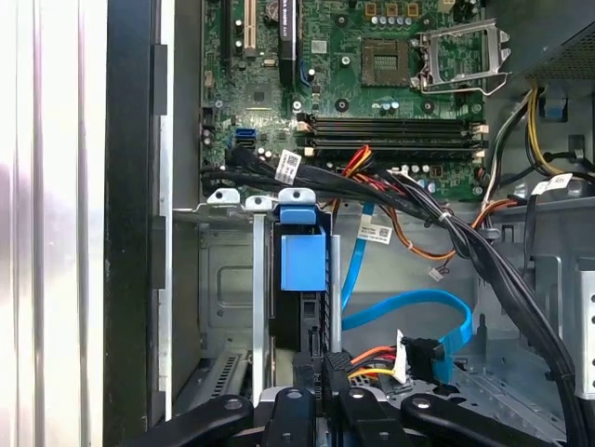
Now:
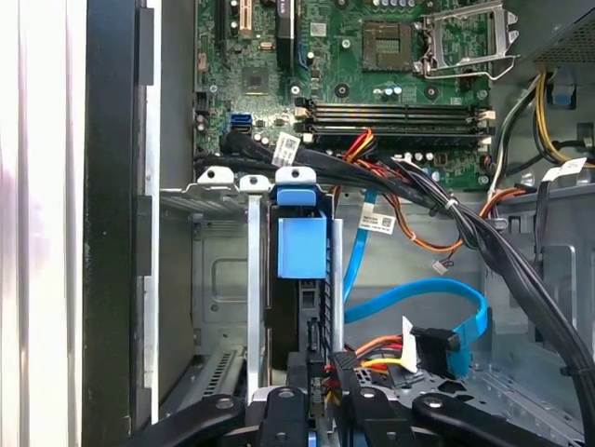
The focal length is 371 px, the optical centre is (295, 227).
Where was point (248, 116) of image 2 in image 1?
[252, 131]
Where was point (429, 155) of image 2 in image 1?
[425, 167]
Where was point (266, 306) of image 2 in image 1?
[270, 316]
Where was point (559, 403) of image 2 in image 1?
[546, 406]
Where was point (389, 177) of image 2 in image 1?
[386, 190]
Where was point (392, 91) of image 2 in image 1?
[390, 106]
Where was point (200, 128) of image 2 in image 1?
[206, 141]
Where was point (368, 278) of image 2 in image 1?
[367, 284]
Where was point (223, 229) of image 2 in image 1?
[228, 238]
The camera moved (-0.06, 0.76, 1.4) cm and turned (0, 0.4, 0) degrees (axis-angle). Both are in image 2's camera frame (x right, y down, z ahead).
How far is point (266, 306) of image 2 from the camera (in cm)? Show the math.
Same point in image 1: (270, 316)
Lens distortion: small
With the camera's turn undone = (270, 316) rotated by (0, -0.4, 0) degrees = (267, 316)
Disparity in y = 316 - 306 = 10 px
Pixels from centre = 316 - 227 = 89 px
Depth = (focal length * move down - pixels from centre * move ahead) / disparity = (371 * 0.76 - 89 * 1.4) / 10 = (281.96 - 124.6) / 10 = 157.36 / 10 = 15.7 cm
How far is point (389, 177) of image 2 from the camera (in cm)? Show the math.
Same point in image 1: (386, 190)
Lens distortion: small
With the camera's turn undone = (386, 190) rotated by (0, -0.4, 0) degrees = (383, 190)
Disparity in y = 190 - 177 = 13 px
Pixels from centre = 190 - 227 = -37 px
Depth = (focal length * move down - pixels from centre * move ahead) / disparity = (371 * 0.76 - (-37) * 1.4) / 13 = (281.96 - (-51.8)) / 13 = 333.76 / 13 = 25.7 cm
